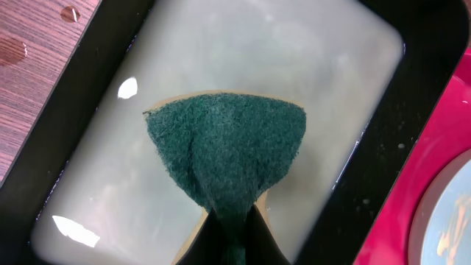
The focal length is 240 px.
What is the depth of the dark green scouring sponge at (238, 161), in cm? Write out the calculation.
Real span ≈ 4.9 cm
Opposite edges: (186, 193), (305, 122)
Span in the image = sqrt((305 - 186)^2 + (193 - 122)^2) = 139 px
Depth = focal length * real span / span in the image = 240 * 4.9 / 139 = 8.5 cm
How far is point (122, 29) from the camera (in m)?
0.134
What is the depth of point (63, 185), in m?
0.150
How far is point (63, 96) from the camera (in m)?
0.116
